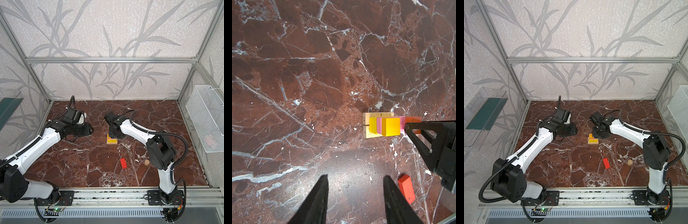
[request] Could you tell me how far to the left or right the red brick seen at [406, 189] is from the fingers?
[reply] right 12.3 centimeters
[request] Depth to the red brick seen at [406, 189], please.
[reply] 31.1 centimeters
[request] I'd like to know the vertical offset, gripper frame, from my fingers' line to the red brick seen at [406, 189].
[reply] down 21.2 centimeters
